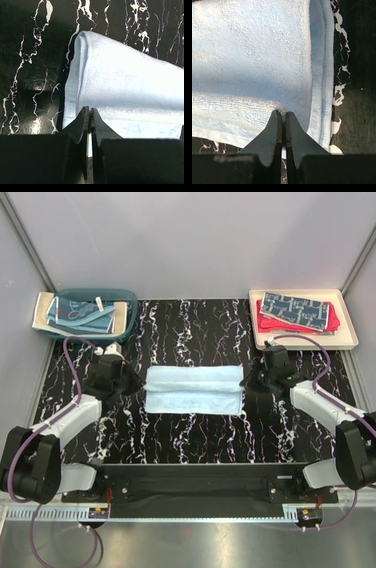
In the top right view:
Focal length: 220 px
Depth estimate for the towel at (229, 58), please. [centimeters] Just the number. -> 21.7
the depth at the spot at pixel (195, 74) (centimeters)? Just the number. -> 24.8
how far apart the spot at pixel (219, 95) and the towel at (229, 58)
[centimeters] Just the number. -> 5.2
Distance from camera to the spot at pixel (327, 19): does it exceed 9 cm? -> Yep
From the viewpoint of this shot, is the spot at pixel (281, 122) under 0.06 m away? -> Nope
